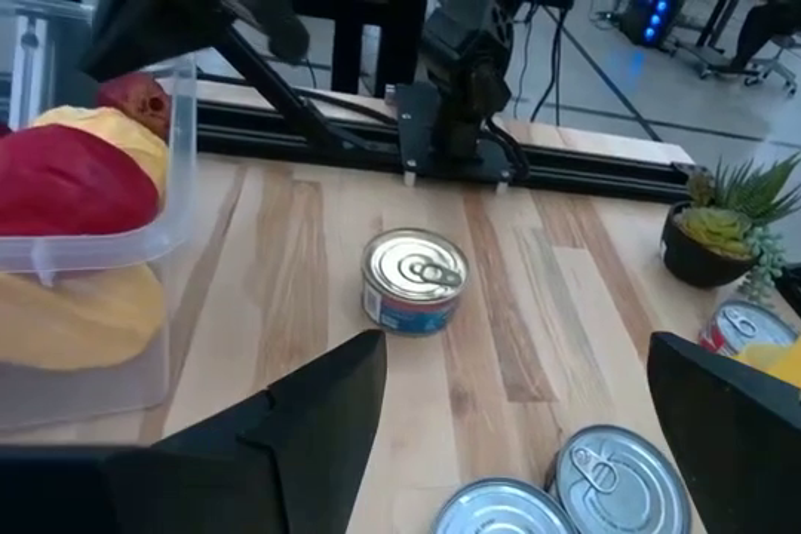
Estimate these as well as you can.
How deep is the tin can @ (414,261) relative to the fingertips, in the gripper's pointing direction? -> 26 cm
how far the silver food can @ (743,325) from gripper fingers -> 41 cm
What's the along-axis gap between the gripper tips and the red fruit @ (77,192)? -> 10 cm
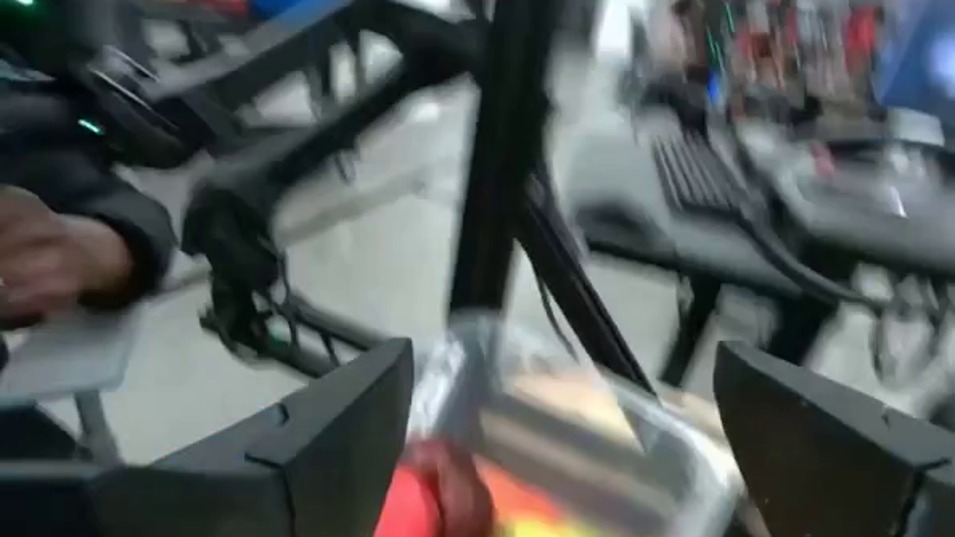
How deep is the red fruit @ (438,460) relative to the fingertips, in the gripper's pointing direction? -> 12 cm
